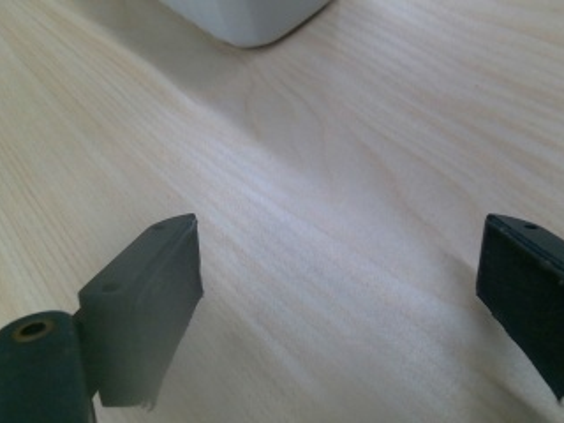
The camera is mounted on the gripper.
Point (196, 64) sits 0.174 meters from the camera.
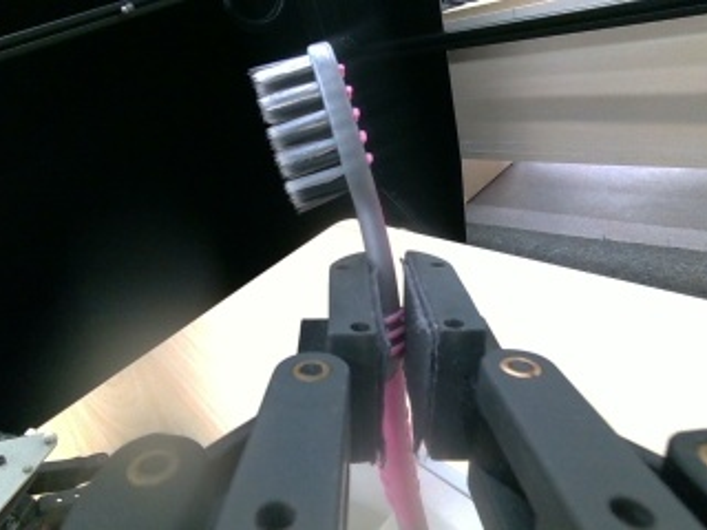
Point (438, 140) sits 1.371 meters from the camera.
